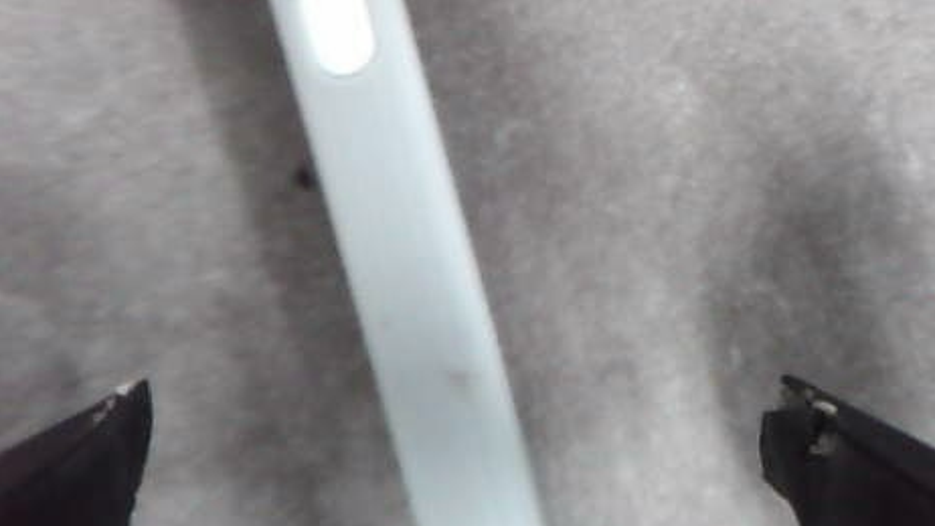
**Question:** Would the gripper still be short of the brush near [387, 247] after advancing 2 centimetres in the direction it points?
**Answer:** Yes

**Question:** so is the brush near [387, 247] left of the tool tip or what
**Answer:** Yes

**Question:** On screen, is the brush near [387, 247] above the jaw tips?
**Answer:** Yes

